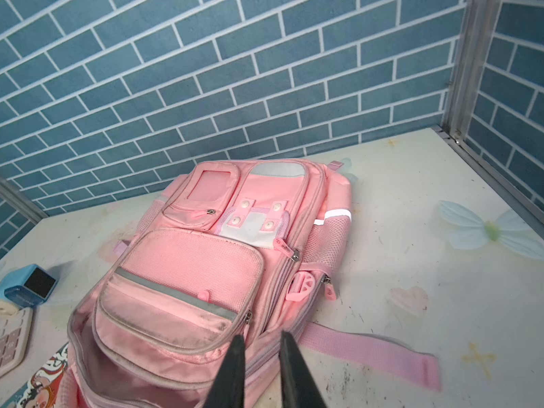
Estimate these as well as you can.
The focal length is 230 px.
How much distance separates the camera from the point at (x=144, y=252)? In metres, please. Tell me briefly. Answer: From the viewpoint of this photo, the point at (x=144, y=252) is 0.349 m away.
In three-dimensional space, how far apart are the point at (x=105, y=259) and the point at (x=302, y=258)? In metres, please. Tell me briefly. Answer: The estimated distance from the point at (x=302, y=258) to the point at (x=105, y=259) is 0.440 m.
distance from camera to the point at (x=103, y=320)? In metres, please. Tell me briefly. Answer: The distance between the lens and the point at (x=103, y=320) is 0.278 m.
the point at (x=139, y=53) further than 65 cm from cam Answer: nope
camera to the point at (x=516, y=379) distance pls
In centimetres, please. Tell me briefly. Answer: From the viewpoint of this photo, the point at (x=516, y=379) is 20.5 cm away.
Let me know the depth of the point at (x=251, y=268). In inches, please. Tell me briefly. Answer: From the lens, the point at (x=251, y=268) is about 11.2 in away.
